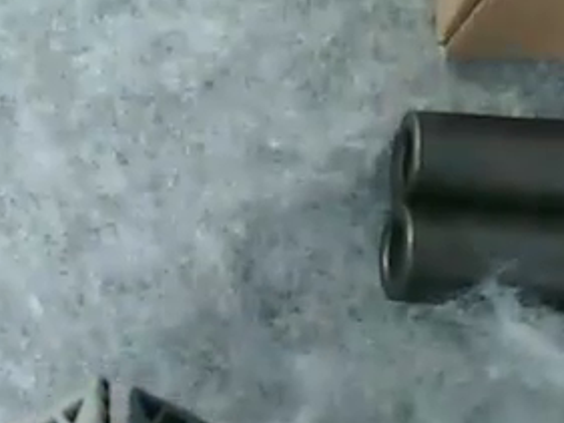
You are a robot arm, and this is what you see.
**Question:** Is the gap between the camera and the point at (241,149) smaller than 9 cm?
**Answer:** No

**Question:** The point at (344,393) — depth? Reply in plain English.
**Answer:** Approximately 16.2 cm.

**Question:** Checking: how far is the point at (191,381) from my camera right now? Reply in plain English.
**Answer:** The depth is 16.0 cm.

**Question:** Judging from the image, how far is the point at (344,393) from the point at (438,235)? Reply in plain English.
**Answer:** Around 3.3 cm, point to point.

**Question:** What distance separates the point at (241,149) from the point at (486,13)? Reply in plain English.
**Answer:** Best guess: 4.9 cm.

**Question:** How far are the point at (187,259) and the point at (191,381) from each other? Reply in plain English.
**Answer:** The distance is about 2.2 cm.

**Question:** Work out how far the point at (201,277) is from the camera's viewpoint. Reply in plain English.
**Answer:** About 16.4 cm.

**Question:** Along the viewing direction, how far away is the point at (438,235)? Reply in plain English.
**Answer:** About 16.0 cm.

